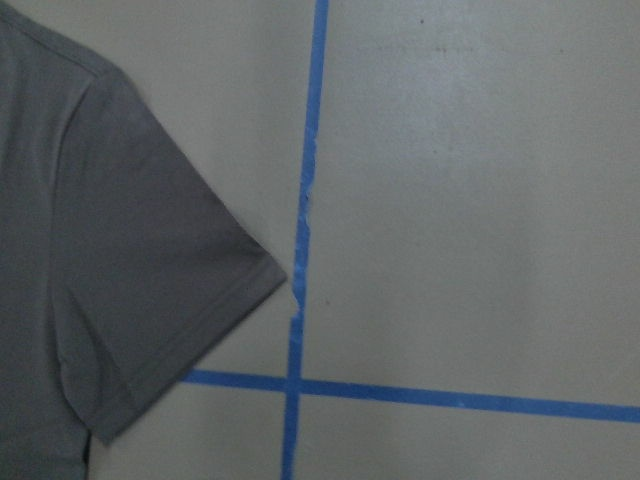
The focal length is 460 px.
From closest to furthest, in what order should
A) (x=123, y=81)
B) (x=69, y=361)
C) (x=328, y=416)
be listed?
(x=328, y=416) < (x=69, y=361) < (x=123, y=81)

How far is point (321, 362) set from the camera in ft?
1.04

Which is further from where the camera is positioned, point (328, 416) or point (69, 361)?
point (69, 361)

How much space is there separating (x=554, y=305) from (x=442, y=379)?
89 mm

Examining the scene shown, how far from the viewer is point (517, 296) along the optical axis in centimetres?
31.0

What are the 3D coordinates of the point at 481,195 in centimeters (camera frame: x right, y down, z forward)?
(11.1, -3.0, 32.1)

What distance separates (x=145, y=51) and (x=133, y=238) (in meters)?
0.15

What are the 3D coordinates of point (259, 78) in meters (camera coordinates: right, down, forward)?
(-0.047, -0.122, 0.353)

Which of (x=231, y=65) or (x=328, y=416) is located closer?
(x=328, y=416)

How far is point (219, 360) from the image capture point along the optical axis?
12.85 inches

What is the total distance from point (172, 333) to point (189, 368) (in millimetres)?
28

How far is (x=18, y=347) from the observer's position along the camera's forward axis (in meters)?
0.34

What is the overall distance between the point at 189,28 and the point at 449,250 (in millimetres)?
264

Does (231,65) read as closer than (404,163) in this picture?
No

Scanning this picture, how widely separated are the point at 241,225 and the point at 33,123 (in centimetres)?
19.2

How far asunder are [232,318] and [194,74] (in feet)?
0.62

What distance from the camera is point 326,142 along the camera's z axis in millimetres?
339

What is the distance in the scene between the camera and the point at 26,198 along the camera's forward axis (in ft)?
1.18

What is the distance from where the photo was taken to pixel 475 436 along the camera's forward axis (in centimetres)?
30.1

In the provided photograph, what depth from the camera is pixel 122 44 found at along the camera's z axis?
14.58 inches

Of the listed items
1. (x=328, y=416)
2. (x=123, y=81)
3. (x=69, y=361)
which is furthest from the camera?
(x=123, y=81)

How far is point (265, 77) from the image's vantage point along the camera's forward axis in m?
0.35

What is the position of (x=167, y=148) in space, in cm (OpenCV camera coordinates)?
(-11.7, -6.9, 35.3)
